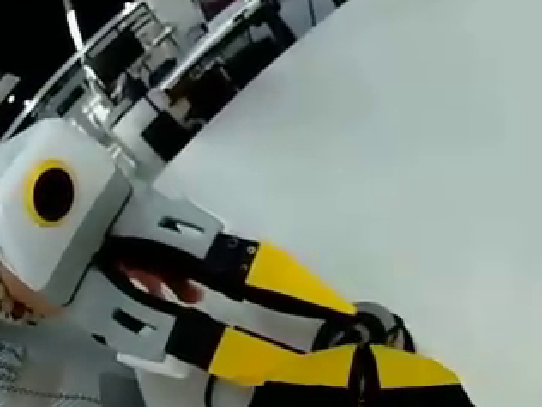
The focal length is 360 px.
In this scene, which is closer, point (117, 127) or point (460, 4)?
point (460, 4)

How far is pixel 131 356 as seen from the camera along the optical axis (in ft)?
0.46

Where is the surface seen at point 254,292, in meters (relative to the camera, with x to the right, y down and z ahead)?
(-0.008, 0.039, 0.157)

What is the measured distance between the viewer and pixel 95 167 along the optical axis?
151 mm

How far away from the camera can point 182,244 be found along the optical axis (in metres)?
0.17

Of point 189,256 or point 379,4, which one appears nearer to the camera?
point 189,256

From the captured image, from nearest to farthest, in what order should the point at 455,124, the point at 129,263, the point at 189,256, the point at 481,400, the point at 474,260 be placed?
the point at 481,400, the point at 474,260, the point at 189,256, the point at 129,263, the point at 455,124

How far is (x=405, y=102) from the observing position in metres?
0.27

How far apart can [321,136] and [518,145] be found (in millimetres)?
183

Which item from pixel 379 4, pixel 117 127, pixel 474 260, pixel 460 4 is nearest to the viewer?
pixel 474 260

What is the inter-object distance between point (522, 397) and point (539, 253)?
2.52 inches

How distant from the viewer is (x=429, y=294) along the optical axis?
15.0 cm

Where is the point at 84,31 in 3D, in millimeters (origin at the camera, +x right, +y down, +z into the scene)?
(-2797, -2248, 4278)

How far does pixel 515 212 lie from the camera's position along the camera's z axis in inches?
5.65

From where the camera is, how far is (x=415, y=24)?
37.6 cm

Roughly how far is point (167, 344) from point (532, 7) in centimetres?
39.4

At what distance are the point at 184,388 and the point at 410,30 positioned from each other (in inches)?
16.83

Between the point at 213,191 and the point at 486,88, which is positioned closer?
the point at 486,88

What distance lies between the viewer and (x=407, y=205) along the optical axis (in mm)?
197

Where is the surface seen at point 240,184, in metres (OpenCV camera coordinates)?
(-0.030, -0.018, 0.362)

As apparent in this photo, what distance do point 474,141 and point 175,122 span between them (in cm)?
362.9

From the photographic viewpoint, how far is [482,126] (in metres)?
0.20

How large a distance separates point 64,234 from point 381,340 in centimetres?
13.6
